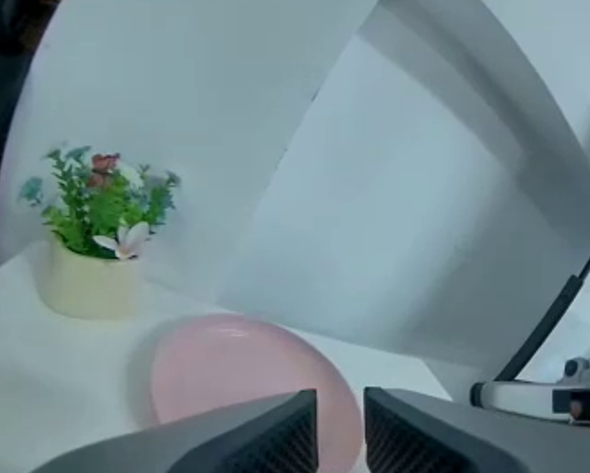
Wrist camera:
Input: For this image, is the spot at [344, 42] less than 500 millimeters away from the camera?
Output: Yes
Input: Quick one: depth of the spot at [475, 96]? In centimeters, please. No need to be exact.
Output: 56 centimeters
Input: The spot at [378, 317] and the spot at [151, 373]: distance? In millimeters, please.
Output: 625 millimeters
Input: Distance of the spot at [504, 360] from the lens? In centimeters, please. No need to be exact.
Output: 97 centimeters
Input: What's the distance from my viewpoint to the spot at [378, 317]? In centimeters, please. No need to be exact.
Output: 74 centimeters
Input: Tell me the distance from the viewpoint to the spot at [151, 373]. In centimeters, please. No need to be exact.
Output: 27 centimeters
